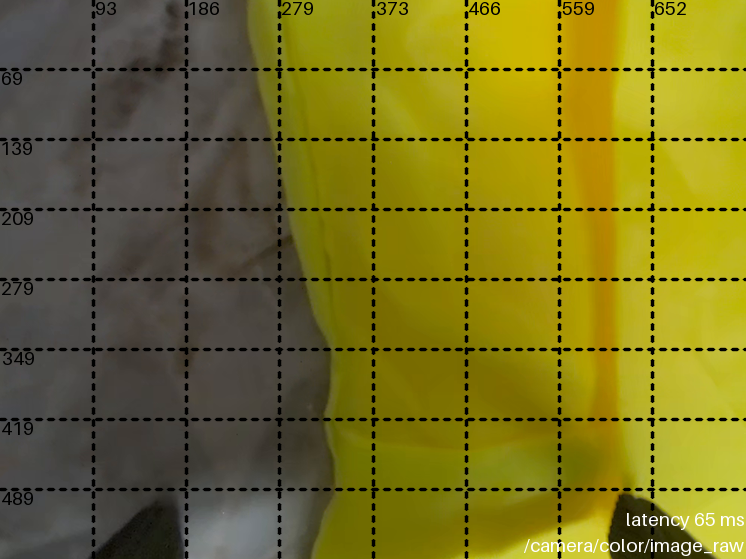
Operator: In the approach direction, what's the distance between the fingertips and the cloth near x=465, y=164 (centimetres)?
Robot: 0.8
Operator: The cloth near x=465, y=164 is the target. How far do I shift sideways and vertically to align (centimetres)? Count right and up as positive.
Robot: 1.0, 6.4
